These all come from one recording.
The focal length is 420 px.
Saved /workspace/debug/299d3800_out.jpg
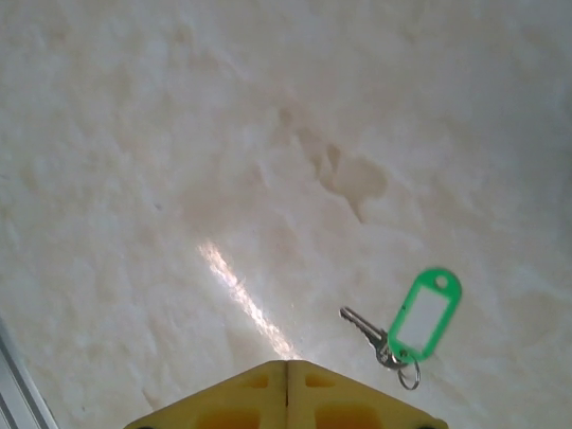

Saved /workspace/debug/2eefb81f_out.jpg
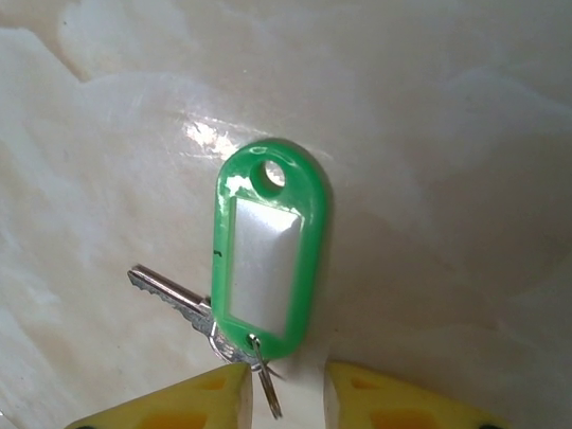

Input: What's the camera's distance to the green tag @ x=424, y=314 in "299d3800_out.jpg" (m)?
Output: Approximately 0.203 m.
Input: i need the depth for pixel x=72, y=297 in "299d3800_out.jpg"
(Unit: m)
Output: The camera is 0.299 m from pixel x=72, y=297 in "299d3800_out.jpg".
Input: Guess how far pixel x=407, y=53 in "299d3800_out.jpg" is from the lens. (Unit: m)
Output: It's 0.213 m away.
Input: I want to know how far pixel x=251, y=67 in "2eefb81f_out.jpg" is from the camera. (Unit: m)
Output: Estimated at 0.072 m.
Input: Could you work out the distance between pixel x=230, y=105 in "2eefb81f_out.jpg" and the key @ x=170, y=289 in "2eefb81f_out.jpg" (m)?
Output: Looks like 0.050 m.
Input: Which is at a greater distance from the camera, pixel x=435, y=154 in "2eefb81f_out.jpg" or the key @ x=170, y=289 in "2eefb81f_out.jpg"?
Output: My answer is the key @ x=170, y=289 in "2eefb81f_out.jpg".
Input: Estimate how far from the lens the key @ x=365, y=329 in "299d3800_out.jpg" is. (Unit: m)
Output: Close to 0.214 m.
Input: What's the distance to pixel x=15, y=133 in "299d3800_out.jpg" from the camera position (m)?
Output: Roughly 0.332 m from the viewpoint.
